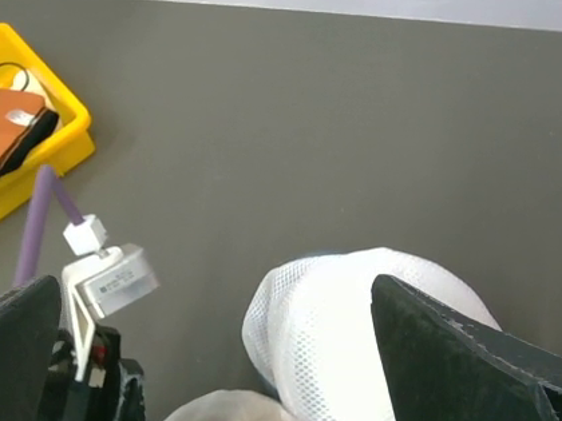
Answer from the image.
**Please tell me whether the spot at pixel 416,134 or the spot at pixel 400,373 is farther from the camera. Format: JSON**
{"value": "spot at pixel 416,134"}

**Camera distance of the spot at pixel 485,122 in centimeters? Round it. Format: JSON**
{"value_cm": 56}

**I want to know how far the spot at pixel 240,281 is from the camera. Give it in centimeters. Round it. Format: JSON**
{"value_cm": 49}

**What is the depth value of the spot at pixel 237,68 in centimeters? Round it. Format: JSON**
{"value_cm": 64}

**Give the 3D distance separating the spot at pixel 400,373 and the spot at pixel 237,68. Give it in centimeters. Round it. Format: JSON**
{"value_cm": 56}

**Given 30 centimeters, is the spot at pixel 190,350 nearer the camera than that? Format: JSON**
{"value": false}

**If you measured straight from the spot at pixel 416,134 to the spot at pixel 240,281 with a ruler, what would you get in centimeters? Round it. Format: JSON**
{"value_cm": 24}

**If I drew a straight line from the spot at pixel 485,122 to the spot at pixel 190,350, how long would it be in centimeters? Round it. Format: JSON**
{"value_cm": 37}

